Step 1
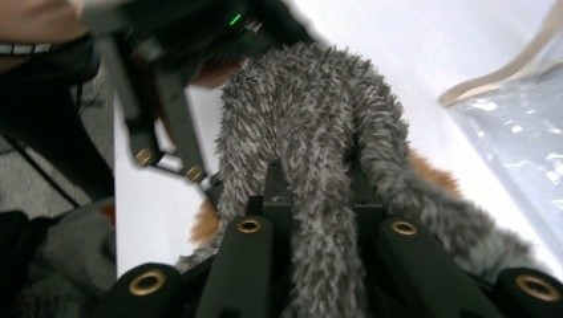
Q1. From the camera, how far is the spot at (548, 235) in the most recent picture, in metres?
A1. ~0.203m

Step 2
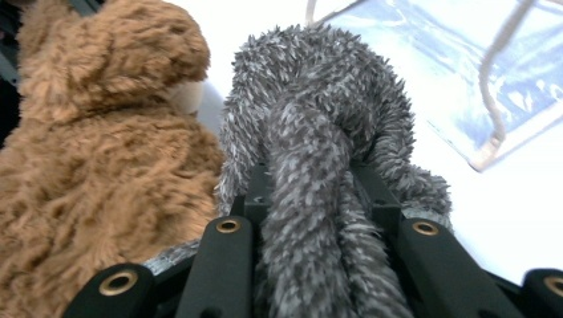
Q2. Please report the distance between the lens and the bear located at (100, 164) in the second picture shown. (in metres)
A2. ~0.157m

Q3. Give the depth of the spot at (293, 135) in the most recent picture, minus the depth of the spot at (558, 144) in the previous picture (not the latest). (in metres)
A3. -0.150m

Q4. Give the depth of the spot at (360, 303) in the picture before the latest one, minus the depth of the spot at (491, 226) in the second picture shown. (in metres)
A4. -0.119m

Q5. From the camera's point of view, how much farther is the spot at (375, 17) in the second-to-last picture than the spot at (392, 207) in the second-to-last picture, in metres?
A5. ~0.240m

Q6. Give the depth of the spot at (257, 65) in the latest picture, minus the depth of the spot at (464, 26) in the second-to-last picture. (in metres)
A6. -0.191m

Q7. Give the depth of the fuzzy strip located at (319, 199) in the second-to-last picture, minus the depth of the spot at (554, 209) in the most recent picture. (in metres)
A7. -0.106m

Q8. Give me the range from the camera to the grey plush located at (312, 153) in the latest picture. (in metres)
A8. ~0.080m

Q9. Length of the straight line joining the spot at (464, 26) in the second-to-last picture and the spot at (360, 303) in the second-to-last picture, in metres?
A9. ~0.349m

